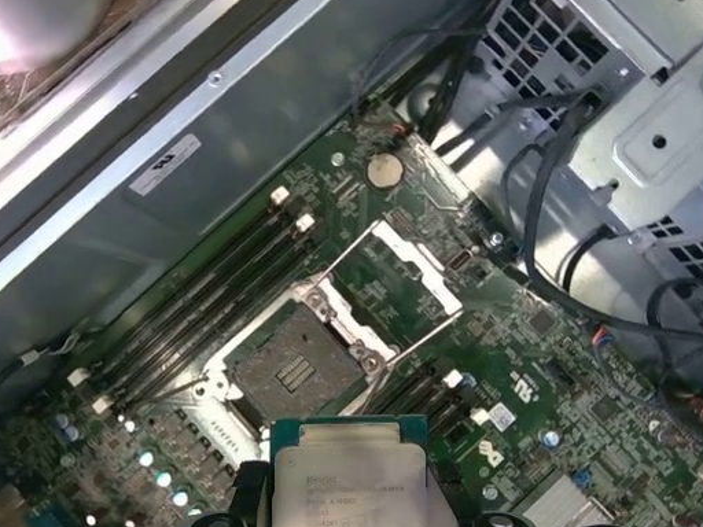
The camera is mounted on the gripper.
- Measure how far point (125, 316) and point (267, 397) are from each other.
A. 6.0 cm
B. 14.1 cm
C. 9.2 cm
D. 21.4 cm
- C
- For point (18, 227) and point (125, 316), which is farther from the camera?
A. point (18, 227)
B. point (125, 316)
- B
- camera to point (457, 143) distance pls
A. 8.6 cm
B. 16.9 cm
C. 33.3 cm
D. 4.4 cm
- C
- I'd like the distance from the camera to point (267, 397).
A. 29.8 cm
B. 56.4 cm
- A
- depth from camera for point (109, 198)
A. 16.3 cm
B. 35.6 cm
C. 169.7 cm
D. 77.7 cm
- A
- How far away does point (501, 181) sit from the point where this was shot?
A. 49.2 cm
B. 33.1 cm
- B
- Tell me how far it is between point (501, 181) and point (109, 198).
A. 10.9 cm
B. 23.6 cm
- B
